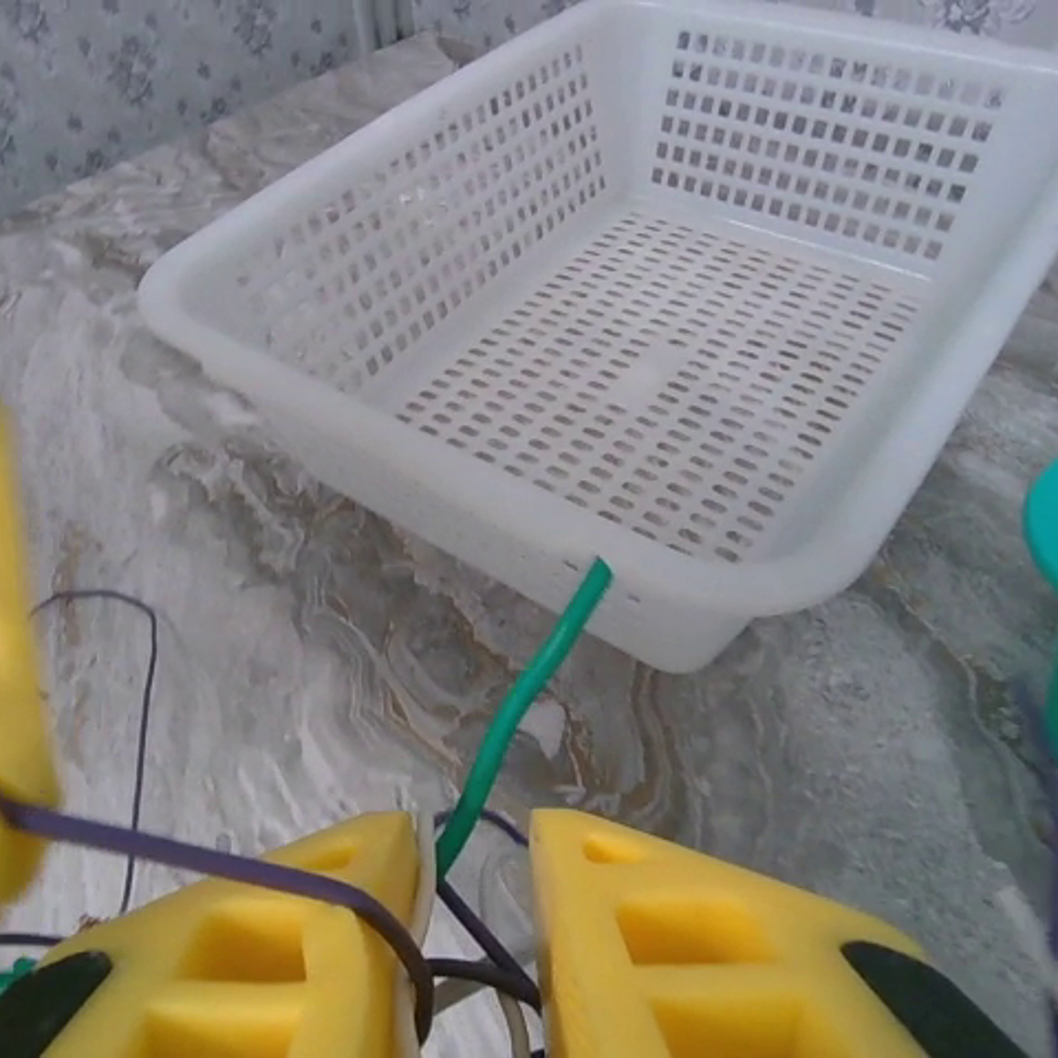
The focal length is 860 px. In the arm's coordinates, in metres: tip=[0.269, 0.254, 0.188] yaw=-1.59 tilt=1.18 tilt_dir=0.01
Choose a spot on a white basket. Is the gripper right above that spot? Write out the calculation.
White basket: pixel (655, 298)
Where the gripper would land: below the image
Offset right in the image ≈ 0.087 m
Offset up in the image ≈ 0.347 m
Image right, in the arm's axes = (cos(yaw), sin(yaw)) = (cos(-1.59), sin(-1.59)) = (-0.019, -1.000)
Image up, in the arm's axes = (-sin(yaw), cos(yaw)) = (1.000, -0.019)
Move = offset right * image right + offset up * image up = 0.087 * (-0.019, -1.000) + 0.347 * (1.000, -0.019) = (0.345, -0.094) m
New position = tip + move = (0.269, 0.254) + (0.345, -0.094) = (0.614, 0.160) m
Length of the move = sqrt(0.345^2 + (-0.094)^2) = 0.358 m
Lined up (within 0.02 m)? 0.358 >= 0.02, so no
